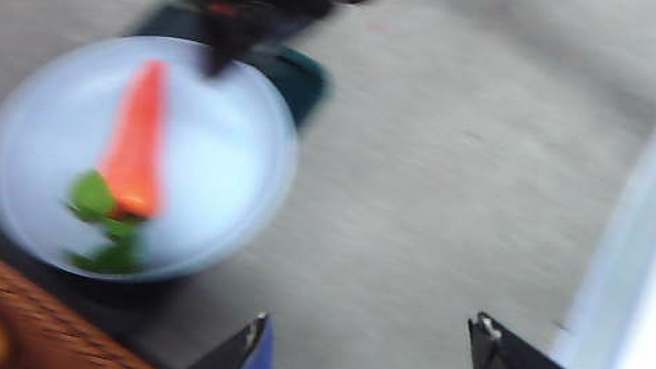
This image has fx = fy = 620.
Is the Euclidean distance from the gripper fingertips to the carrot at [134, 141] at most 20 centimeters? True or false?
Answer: False
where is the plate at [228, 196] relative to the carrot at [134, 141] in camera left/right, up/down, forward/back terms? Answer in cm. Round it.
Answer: 6 to the right, 4 down, 3 forward
